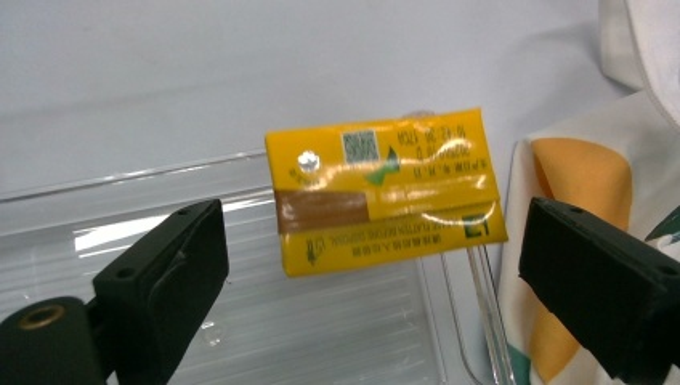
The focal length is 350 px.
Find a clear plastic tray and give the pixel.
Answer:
(241,320)

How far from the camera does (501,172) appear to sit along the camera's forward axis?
8.95 inches

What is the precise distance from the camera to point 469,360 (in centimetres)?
21.4

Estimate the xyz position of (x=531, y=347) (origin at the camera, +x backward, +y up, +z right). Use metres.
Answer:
(-0.185, -0.084, 0.104)

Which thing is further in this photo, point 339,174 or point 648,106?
point 648,106

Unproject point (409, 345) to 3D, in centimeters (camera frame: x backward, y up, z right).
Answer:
(-20.9, -9.3, 4.3)

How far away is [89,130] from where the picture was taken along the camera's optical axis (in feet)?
0.630

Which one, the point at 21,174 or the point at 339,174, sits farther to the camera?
the point at 21,174

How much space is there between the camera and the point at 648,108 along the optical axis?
18.7 centimetres

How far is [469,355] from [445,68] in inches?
7.23

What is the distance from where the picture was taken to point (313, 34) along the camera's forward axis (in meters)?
0.216

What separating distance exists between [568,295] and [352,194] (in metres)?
0.062

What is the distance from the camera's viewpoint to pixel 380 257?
110mm

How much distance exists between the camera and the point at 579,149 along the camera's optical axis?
189 mm

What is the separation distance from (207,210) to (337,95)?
0.484ft

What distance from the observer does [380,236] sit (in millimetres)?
110

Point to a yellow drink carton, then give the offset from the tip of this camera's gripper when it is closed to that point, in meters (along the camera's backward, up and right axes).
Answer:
(385, 188), offset (0.002, 0.008, 0.004)

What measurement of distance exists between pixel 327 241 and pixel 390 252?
0.066 feet

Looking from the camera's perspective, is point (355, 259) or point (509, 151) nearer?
point (355, 259)
